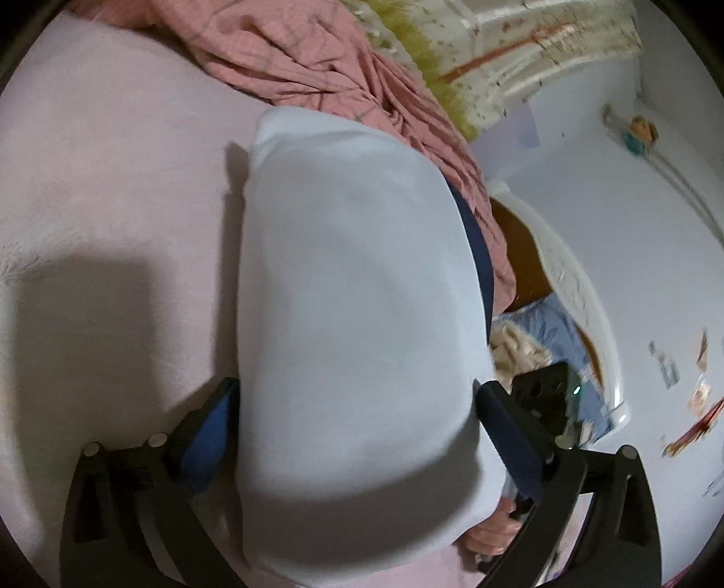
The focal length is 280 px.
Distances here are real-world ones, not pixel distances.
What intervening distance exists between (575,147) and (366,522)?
6.552 feet

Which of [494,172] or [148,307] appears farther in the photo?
[494,172]

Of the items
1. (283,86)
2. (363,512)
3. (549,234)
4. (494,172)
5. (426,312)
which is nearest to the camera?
(363,512)

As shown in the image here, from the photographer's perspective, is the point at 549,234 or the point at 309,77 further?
the point at 549,234

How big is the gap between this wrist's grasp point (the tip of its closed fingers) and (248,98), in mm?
356

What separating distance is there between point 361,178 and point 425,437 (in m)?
0.119

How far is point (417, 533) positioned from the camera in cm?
7.5

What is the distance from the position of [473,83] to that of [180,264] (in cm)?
121.6

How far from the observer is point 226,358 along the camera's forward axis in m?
0.110

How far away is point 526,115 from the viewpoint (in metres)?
1.002

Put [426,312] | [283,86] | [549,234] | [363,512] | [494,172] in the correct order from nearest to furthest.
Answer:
[363,512], [426,312], [283,86], [549,234], [494,172]

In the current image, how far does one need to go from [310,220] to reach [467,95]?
1.159 m

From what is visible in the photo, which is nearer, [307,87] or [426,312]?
[426,312]

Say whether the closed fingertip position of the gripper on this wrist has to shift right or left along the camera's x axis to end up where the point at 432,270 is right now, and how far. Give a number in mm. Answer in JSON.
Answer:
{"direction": "right", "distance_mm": 32}

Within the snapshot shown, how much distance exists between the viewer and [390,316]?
0.338 feet

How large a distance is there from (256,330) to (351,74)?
0.500m

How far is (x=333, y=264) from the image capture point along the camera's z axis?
107 mm

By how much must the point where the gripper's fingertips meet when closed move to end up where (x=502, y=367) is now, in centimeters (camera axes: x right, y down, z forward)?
(28.7, 9.6, 36.7)

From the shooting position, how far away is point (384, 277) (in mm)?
109

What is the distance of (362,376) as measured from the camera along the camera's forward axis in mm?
93

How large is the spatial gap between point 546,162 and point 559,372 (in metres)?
1.674

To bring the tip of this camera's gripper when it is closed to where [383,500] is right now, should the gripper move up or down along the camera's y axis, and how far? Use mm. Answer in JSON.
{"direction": "down", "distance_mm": 34}

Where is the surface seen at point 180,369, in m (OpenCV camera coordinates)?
(-0.068, 0.025, 0.087)

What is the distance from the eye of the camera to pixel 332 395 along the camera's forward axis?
0.089 metres

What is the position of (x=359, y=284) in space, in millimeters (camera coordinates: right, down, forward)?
(0, -7, 105)

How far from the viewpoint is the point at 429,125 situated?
23.41 inches

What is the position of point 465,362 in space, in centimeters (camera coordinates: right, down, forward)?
(4.4, 2.5, 10.9)
